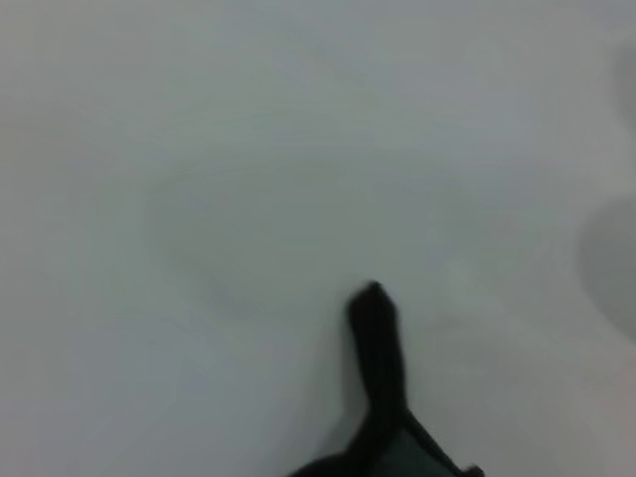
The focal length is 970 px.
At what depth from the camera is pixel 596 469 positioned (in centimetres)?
26.2

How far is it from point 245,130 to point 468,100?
8.1cm

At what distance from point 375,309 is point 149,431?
0.243 ft

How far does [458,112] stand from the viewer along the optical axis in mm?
334

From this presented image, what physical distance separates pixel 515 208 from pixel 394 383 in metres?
0.08

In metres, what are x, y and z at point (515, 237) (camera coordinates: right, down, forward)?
(0.061, 0.000, 0.306)

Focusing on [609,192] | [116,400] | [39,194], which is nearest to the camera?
[116,400]

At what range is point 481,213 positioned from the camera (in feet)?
1.01

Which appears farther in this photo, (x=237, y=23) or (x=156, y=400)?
(x=237, y=23)

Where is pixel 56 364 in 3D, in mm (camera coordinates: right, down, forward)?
(-66, 32, 244)

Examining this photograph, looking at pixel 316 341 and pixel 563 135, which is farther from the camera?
pixel 563 135

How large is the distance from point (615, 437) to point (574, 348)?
2.8cm

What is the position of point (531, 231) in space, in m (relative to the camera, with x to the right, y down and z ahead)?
(0.066, -0.002, 0.309)

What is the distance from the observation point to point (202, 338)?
258 mm

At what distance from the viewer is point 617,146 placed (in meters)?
0.34

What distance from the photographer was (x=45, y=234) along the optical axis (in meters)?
0.27

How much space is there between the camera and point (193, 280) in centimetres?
26.9

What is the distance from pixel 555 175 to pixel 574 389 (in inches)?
3.17

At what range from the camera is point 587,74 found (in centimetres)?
36.0

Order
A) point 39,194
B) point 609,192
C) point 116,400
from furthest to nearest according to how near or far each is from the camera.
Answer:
point 609,192, point 39,194, point 116,400

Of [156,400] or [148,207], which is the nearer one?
[156,400]

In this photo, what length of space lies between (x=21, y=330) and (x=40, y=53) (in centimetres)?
10.3

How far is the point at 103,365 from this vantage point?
247mm
